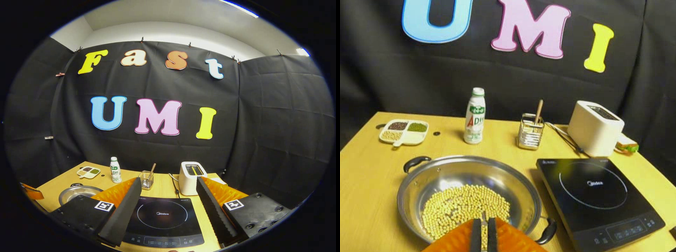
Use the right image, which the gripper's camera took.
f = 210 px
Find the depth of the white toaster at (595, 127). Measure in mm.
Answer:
677mm
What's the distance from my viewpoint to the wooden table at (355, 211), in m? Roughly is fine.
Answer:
0.30m
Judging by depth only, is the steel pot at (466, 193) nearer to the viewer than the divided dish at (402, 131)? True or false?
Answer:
true
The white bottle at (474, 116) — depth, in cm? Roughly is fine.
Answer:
64cm
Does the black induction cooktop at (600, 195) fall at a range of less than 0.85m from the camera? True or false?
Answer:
true
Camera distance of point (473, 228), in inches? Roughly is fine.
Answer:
4in
